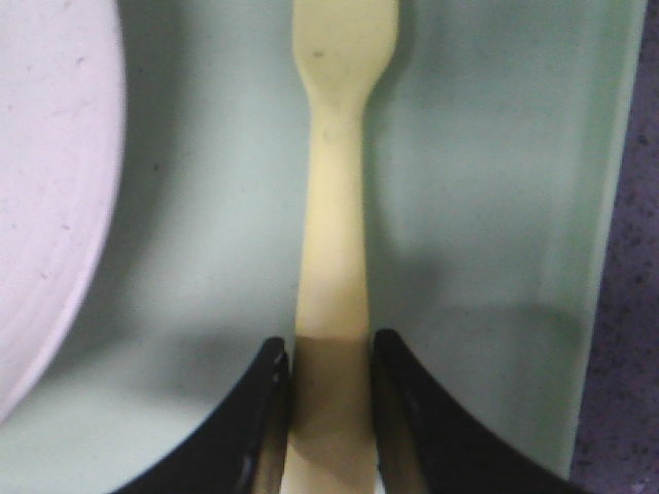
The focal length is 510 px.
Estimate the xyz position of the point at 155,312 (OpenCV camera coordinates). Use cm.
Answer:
(-4.5, 2.0, 13.3)

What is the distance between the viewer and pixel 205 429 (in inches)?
2.94

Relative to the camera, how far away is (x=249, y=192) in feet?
0.430

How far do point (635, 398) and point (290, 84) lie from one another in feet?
0.403

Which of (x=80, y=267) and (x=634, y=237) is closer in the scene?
(x=80, y=267)

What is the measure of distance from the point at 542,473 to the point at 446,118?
8.9 centimetres

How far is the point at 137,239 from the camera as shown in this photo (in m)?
0.132

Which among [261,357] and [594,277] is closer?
[261,357]

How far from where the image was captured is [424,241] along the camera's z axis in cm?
13.1

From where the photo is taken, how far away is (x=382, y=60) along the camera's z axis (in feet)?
0.379

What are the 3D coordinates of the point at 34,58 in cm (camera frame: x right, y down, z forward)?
(-7.3, -4.4, 12.7)

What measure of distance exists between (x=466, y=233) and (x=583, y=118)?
4.0cm

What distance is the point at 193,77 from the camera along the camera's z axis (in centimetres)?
12.9

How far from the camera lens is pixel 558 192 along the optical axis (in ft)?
0.425

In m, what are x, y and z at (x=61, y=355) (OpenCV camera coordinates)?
(-0.069, 0.032, 0.134)

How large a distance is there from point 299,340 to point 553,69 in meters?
0.092

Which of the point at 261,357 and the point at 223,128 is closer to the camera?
the point at 261,357

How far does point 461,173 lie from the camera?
0.130m

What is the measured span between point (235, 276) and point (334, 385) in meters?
0.043

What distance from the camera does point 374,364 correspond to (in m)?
0.096

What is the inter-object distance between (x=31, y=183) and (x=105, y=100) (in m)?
0.032
